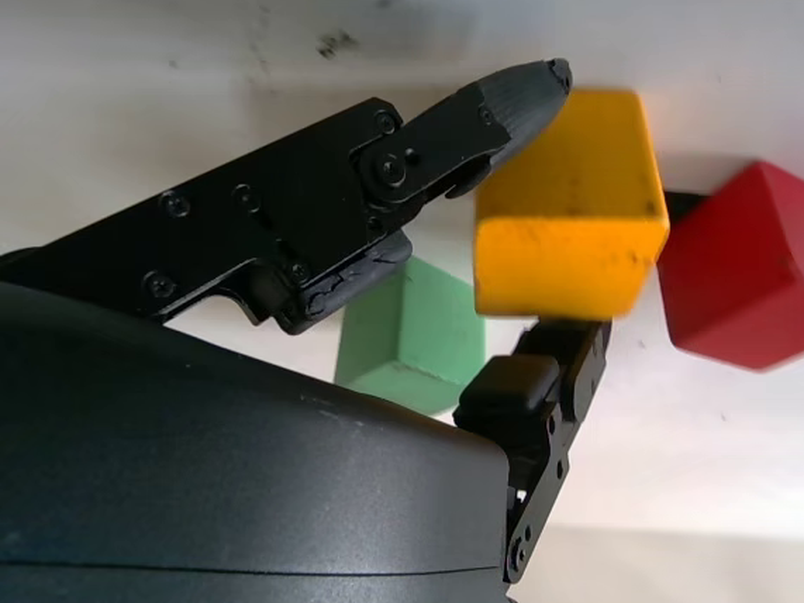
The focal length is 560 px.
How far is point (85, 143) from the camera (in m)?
0.18
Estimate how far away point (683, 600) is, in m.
0.75
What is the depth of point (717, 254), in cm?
17.6
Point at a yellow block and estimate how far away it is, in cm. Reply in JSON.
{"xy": [570, 203], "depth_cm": 14.0}
